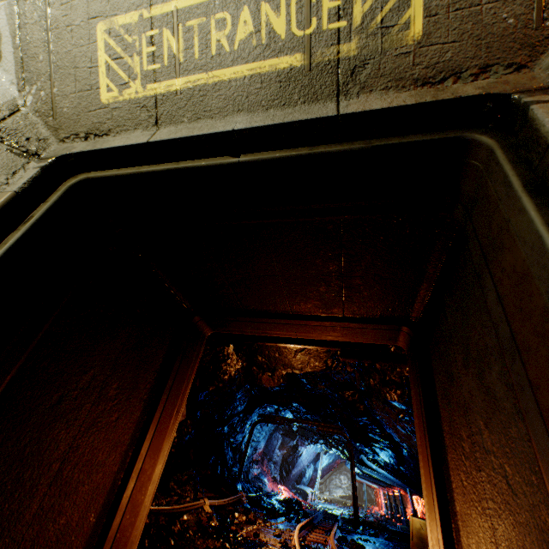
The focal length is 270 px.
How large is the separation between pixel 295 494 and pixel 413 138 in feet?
79.9

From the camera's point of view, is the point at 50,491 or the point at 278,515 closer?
the point at 50,491

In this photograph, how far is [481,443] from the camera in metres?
1.09

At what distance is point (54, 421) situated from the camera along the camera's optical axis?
1412mm

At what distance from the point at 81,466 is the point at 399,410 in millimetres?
7841

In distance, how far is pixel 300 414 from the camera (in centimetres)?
1402

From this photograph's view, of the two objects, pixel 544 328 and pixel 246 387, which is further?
pixel 246 387

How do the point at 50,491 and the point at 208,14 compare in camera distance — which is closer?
the point at 208,14

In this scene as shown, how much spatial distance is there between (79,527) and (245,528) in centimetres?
712

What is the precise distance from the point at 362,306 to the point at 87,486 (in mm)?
2059

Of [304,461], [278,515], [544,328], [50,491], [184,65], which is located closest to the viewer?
[544,328]

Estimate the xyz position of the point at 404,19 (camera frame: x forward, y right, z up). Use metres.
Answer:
(1.01, 0.48, 0.94)

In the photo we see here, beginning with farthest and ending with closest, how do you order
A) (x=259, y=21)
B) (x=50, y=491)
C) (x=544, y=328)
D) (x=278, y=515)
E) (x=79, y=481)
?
(x=278, y=515)
(x=79, y=481)
(x=50, y=491)
(x=259, y=21)
(x=544, y=328)

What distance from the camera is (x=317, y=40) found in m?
1.10

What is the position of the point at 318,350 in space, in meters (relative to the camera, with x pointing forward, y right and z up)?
(8.89, 1.43, -2.46)

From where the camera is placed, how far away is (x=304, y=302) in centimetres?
215

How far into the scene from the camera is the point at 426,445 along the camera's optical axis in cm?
167

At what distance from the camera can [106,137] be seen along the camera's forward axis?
1.41m

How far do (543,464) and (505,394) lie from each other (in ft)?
0.96

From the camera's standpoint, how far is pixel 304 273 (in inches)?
72.8

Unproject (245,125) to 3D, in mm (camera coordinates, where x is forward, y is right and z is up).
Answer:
(1146, -120, 622)

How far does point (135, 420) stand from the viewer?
1951 mm

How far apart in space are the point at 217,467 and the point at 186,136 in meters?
13.0
